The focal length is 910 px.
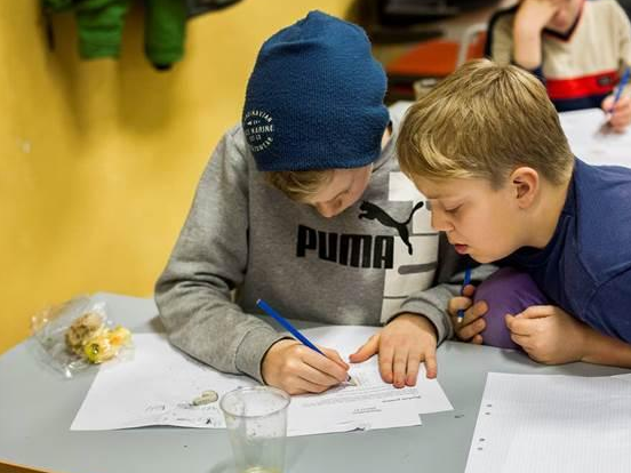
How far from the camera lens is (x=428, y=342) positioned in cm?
138

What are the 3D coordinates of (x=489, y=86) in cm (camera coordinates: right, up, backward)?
(24, 21, -126)

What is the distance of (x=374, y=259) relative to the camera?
4.96 feet

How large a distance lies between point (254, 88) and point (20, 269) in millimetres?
1217

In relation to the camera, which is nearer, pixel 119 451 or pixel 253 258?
pixel 119 451

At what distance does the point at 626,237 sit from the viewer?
121 cm

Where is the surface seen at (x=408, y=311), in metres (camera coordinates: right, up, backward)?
(0.15, -0.12, -1.44)

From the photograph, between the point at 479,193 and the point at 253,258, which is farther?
the point at 253,258

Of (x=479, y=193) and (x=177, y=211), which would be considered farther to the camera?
(x=177, y=211)

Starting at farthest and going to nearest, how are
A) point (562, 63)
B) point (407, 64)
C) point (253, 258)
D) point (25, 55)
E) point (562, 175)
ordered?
point (407, 64), point (562, 63), point (25, 55), point (253, 258), point (562, 175)

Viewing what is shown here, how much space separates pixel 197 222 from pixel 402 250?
354 millimetres

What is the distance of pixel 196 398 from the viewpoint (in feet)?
4.27

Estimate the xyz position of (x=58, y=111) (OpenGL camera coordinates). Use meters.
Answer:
(-0.67, 0.33, -2.42)

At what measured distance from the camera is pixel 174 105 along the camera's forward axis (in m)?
2.95

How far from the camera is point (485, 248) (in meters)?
1.29

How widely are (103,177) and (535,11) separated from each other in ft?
4.46

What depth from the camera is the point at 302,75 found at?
1290 mm

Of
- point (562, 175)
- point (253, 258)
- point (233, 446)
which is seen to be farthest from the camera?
point (253, 258)

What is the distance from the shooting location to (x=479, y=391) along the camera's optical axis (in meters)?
1.27

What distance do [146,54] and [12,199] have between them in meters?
0.62

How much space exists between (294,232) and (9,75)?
1045 mm

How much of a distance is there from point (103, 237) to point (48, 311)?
1.15m

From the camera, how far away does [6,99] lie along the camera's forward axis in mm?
2219
